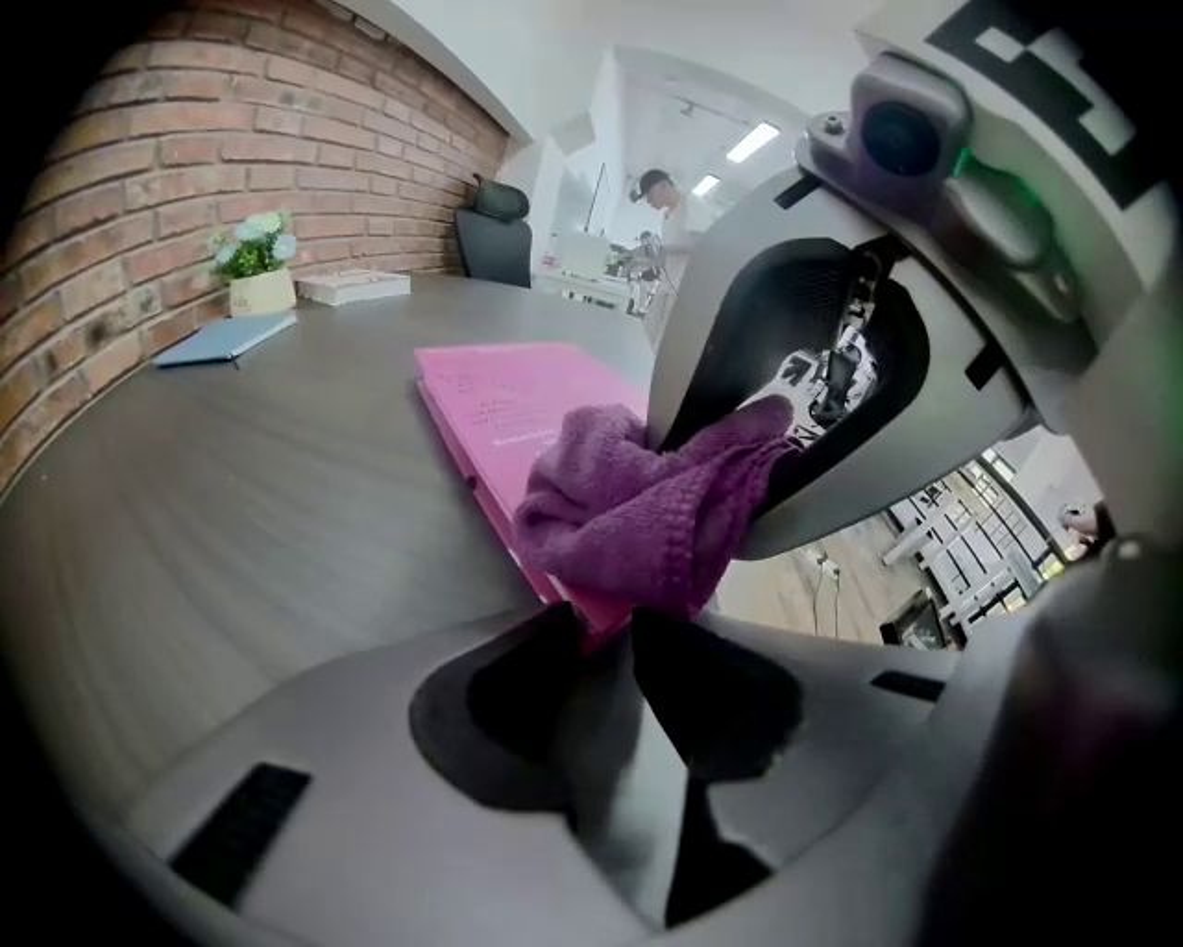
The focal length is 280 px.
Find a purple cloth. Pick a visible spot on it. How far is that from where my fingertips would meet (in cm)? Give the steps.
Where the fingertips would meet: pixel (614, 596), depth: about 11.0 cm
Purple cloth: pixel (634, 524), depth: about 7.7 cm
Forward = object depth - fingertip depth = 7.7 - 11.0 = -3.3 cm
Right of the fingertips: about 0.3 cm
Down from the fingertips: about -3.8 cm
Distance = sqrt(forward^2 + right^2 + down^2) = sqrt((-3.3)^2 + 0.3^2 + (-3.8)^2) = 5.0 cm
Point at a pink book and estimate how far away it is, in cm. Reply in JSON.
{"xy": [500, 402], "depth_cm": 16.4}
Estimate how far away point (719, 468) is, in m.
0.09
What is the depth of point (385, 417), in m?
0.17
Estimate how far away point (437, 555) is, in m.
0.11
